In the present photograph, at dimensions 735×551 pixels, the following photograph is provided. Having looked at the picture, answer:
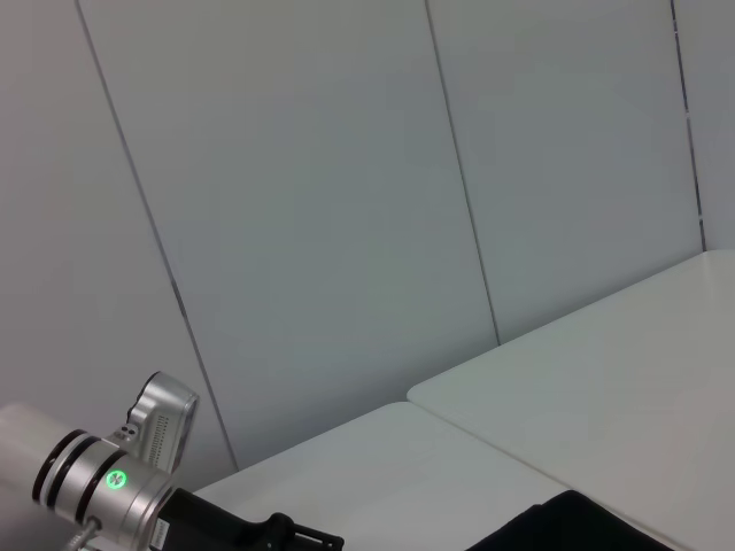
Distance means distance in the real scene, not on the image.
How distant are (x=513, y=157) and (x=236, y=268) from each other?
1.272 ft

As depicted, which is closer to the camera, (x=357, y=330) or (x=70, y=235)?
(x=70, y=235)

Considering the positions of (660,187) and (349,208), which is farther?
(660,187)

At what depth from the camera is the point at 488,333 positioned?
3.134 feet

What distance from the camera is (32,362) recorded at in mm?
753

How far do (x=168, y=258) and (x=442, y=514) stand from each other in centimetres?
40.8

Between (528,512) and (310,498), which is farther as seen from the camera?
(310,498)

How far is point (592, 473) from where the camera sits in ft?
1.995

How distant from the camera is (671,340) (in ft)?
2.683

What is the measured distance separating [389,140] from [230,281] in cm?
25.7

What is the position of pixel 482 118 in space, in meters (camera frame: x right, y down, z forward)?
(0.138, -0.202, 0.886)

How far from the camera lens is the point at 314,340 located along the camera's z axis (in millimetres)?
864

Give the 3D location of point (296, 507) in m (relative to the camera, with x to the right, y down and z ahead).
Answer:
(-0.075, 0.224, 0.681)

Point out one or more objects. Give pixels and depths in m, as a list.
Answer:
- shirt (586, 522): 0.544 m
- pale panelled wall (346, 208): 0.845 m
- green light (120, 479): 0.480 m

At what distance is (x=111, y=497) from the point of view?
0.469 m

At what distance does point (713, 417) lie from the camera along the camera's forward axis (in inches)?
25.26

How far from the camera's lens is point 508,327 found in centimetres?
96.4

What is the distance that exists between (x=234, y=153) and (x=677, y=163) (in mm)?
632
